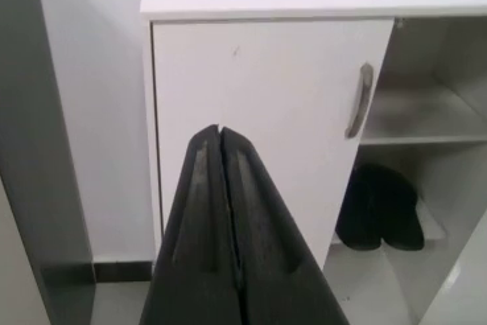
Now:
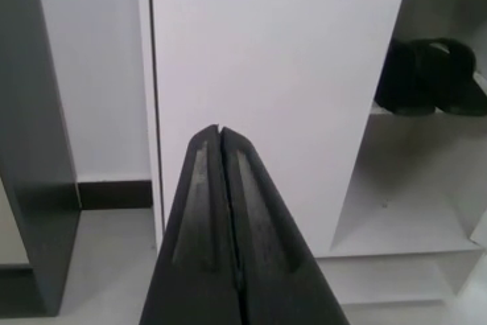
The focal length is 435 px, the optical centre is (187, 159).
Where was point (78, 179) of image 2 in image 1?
[94, 259]
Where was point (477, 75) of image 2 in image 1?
[419, 205]
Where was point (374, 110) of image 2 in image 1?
[334, 241]
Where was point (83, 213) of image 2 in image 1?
[98, 285]
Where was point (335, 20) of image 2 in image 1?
[297, 208]
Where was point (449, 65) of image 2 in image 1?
[397, 198]
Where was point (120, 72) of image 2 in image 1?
[132, 182]
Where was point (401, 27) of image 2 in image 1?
[364, 152]
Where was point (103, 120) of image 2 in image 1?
[117, 216]
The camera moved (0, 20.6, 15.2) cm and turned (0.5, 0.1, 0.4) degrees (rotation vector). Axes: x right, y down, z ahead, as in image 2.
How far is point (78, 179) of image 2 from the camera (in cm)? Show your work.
Match in image 1: (94, 259)
Lens distortion: small
Without the rotation = (94, 259) rotated by (-0.5, -0.1, -0.4) degrees = (94, 264)
Parallax in y = 264 − 179 = 85 px
Pixels from centre = 264 − 159 = 105 px
Depth = (focal length × move down − pixels from centre × move ahead) ÷ parallax = (435 × 20.6 − 105 × 15.2) ÷ 85 = (8961 − 1596) ÷ 85 = 7365 ÷ 85 = 86.6 cm
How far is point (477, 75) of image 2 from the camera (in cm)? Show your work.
Match in image 1: (419, 205)
Lens distortion: small
Without the rotation = (419, 205) rotated by (-0.5, -0.1, -0.4) degrees = (419, 207)
Parallax in y = 207 − 75 = 132 px
Pixels from centre = 207 − 159 = 48 px
Depth = (focal length × move down − pixels from centre × move ahead) ÷ parallax = (435 × 20.6 − 48 × 15.2) ÷ 132 = (8961 − 729.6) ÷ 132 = 8231.4 ÷ 132 = 62.4 cm
